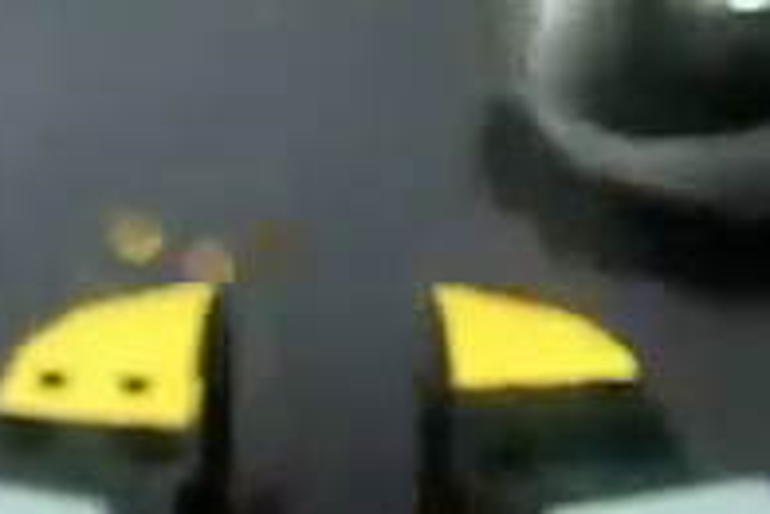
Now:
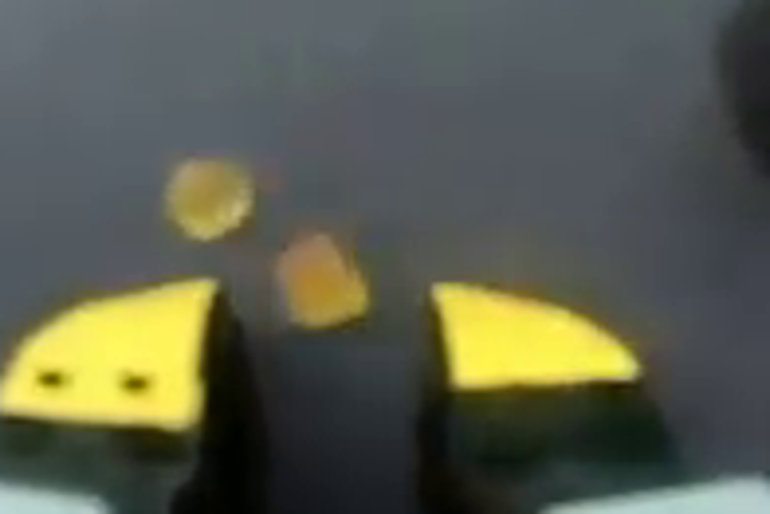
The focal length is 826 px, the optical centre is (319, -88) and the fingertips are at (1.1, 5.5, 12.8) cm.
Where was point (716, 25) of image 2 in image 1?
[469, 129]
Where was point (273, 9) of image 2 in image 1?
[157, 138]
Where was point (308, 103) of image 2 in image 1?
[189, 189]
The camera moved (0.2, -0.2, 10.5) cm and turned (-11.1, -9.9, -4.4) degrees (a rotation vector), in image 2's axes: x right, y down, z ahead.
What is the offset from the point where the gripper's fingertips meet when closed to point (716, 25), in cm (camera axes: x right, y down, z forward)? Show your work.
Same point in image 1: (469, 129)
Lens distortion: too large to triangulate
Depth by eye ≈ 21.0 cm
Right of the camera ≈ 11.1 cm
Down from the camera ≈ 3.1 cm
Offset = (right, down, depth) - fingertips = (11.1, 3.1, 21.0) - (1.1, 5.5, 12.8) = (10.0, -2.4, 8.2) cm
Between the fingers? no
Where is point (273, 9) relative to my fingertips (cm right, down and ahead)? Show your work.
Same point in image 1: (157, 138)
Lens distortion: too large to triangulate
Depth by eye ≈ 23.0 cm
Right of the camera = (x - centre x) × depth / focal length = (273 - 319) × 23.0 / 826 = -1.3 cm
Down from the camera = (y - centre y) × depth / focal length = (9 - (-88)) × 23.0 / 826 = 2.7 cm
Offset = (right, down, depth) - fingertips = (-1.3, 2.7, 23.0) - (1.1, 5.5, 12.8) = (-2.4, -2.8, 10.2) cm
Between the fingers? no
